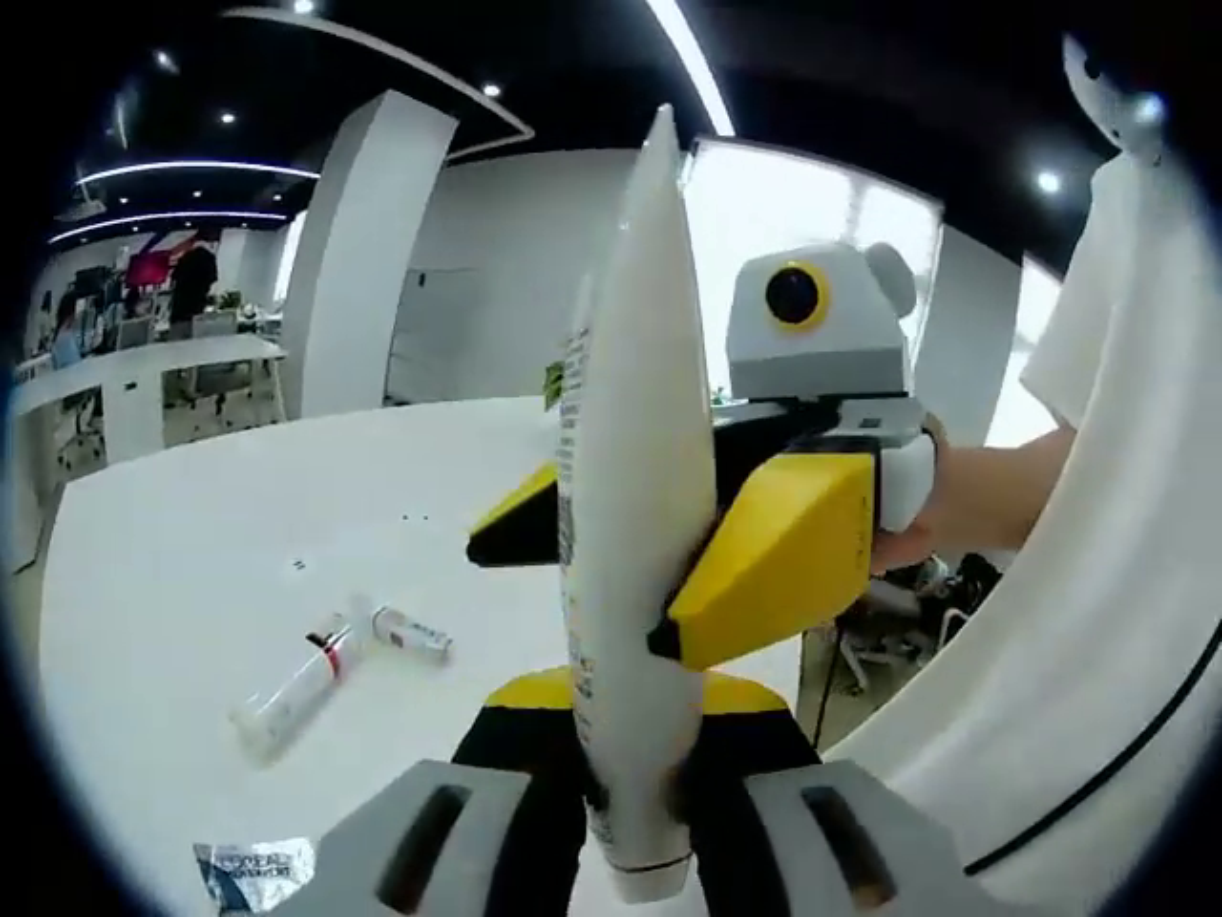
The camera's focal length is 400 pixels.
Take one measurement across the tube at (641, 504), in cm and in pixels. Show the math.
Actual size ~ 2.6 cm
Endpoints: (561, 506), (715, 503)
Size in the image = sqrt((715 - 561)**2 + (506 - 503)**2) = 154 px
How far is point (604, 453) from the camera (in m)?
0.061
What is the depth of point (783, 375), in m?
0.145
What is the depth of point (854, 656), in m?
1.476
